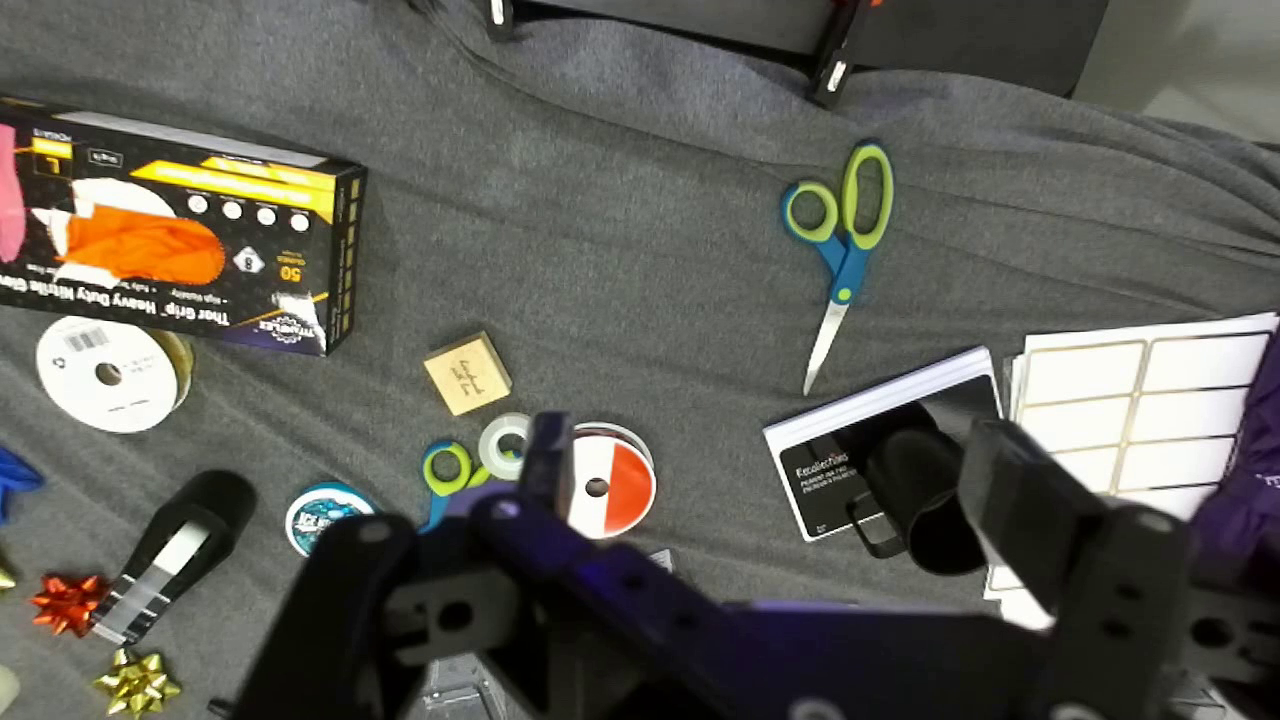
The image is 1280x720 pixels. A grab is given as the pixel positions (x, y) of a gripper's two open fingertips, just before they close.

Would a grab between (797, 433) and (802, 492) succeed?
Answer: No

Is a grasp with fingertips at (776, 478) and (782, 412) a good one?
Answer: No

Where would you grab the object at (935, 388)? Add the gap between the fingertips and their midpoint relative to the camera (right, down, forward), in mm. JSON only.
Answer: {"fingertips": [[895, 564], [972, 511]], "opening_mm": 67, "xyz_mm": [212, 127, 533]}

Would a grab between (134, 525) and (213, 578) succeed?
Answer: Yes

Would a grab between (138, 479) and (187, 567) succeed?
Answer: No

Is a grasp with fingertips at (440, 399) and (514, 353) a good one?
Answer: Yes

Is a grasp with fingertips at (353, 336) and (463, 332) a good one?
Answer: No

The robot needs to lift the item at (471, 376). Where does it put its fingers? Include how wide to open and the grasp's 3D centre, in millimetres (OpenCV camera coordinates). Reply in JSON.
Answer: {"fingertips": [[424, 385], [515, 339]], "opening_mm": 83, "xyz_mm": [-135, -1, 581]}

